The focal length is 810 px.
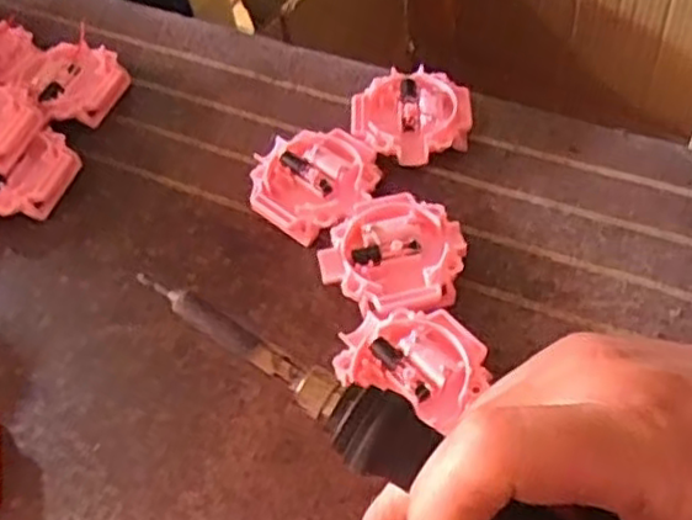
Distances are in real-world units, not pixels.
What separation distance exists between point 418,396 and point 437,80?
0.155m

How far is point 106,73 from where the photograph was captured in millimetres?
400

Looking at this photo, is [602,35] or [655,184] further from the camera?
[602,35]

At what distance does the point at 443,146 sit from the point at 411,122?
0.020 m

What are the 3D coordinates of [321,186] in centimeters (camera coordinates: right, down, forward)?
(-1.0, -3.1, 33.9)

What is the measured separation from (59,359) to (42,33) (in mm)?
217

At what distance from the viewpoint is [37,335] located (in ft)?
1.077

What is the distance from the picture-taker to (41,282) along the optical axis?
0.343 meters

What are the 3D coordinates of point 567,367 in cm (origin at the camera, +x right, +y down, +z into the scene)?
(6.1, 3.0, 22.1)

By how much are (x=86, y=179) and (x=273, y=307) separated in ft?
0.385

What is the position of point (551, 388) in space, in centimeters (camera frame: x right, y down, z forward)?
(5.5, 3.5, 21.8)

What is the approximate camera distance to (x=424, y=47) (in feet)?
3.093

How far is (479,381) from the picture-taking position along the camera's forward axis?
0.277m

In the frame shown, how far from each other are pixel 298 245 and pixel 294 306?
0.094 ft

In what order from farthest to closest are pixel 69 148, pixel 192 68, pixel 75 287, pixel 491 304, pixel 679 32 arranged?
pixel 679 32
pixel 192 68
pixel 69 148
pixel 75 287
pixel 491 304

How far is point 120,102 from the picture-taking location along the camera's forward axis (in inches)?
15.76

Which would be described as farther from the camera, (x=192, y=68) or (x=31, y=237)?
(x=192, y=68)

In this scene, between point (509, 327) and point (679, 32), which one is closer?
point (509, 327)

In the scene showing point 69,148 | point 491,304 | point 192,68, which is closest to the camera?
point 491,304

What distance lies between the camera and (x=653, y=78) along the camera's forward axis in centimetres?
80.1

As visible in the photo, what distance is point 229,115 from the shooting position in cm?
38.9

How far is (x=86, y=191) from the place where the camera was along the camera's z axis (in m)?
0.369

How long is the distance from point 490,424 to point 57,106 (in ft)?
0.919
